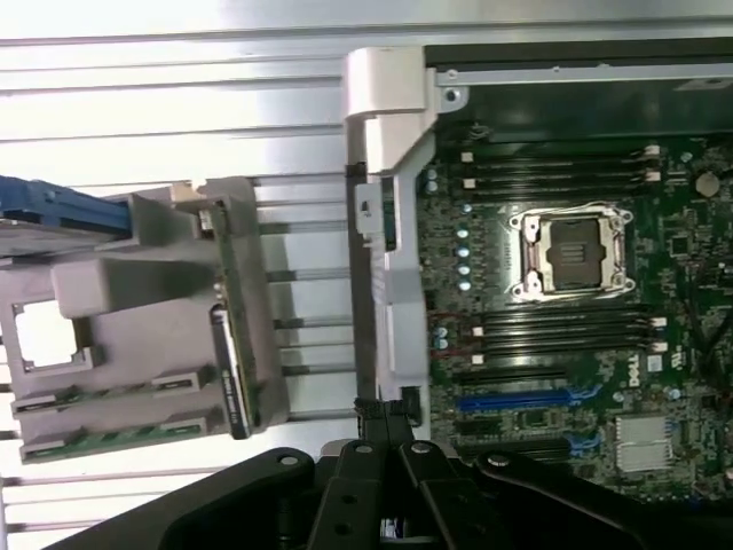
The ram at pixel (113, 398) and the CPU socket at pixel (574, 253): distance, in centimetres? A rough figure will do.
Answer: 38
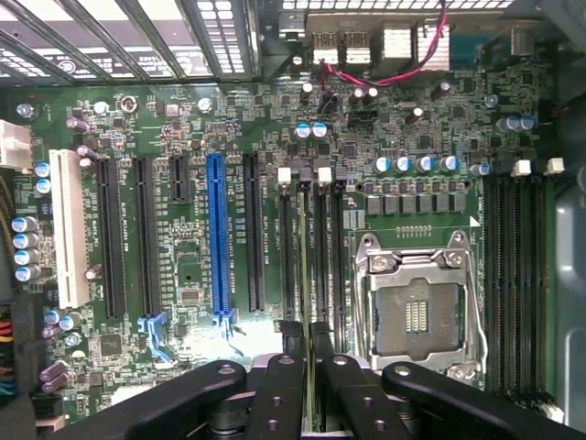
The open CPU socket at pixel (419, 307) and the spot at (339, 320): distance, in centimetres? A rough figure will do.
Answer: 5
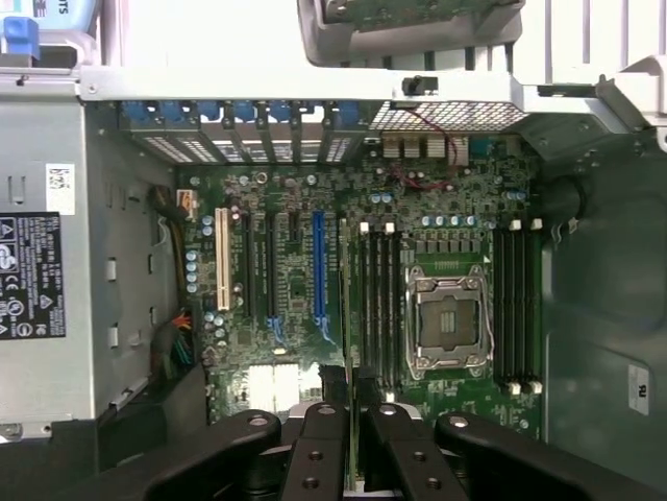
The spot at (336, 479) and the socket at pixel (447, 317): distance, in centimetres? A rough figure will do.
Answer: 32
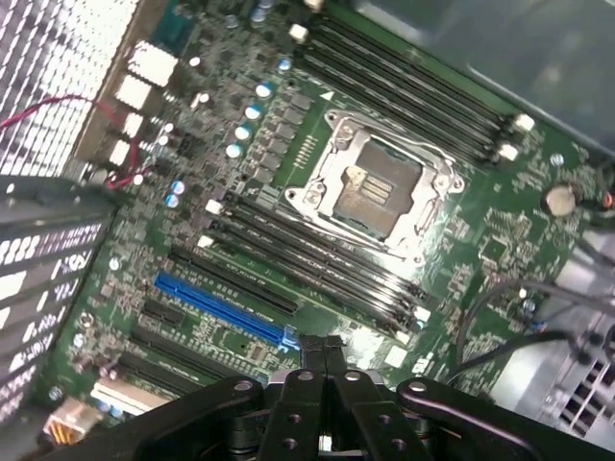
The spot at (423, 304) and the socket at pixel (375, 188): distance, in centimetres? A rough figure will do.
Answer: 9
